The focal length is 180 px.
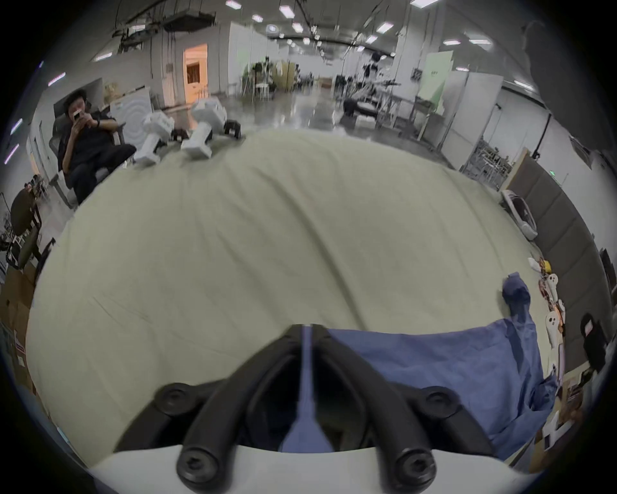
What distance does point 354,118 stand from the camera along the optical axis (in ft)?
9.562

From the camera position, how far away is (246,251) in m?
0.247

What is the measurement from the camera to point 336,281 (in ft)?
0.761

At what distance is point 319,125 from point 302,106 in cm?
166.9

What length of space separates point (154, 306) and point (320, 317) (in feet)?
0.709

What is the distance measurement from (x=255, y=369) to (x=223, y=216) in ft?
0.895

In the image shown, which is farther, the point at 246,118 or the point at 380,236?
the point at 246,118

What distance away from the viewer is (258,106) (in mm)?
3245

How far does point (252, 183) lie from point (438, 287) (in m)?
0.397

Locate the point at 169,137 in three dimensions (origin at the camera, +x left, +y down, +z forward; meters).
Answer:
(0.508, -0.404, 0.460)

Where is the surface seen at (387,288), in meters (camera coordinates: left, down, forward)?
(-0.109, 0.056, 0.232)

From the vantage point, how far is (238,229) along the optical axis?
27.1 centimetres

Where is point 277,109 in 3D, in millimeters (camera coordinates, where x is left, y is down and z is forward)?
(636, -2863, 3053)

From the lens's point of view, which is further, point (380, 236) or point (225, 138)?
point (225, 138)

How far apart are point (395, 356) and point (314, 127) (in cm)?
290.0

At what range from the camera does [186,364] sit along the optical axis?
14.3cm

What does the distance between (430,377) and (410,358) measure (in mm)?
40

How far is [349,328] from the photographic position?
0.194 metres

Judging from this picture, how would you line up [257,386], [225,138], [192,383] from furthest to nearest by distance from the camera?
[225,138] → [192,383] → [257,386]

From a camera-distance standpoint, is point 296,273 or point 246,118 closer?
point 296,273

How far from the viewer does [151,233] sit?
24.8 centimetres

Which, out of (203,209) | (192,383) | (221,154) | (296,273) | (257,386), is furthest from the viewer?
(221,154)

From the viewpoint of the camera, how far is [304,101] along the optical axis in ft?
12.280
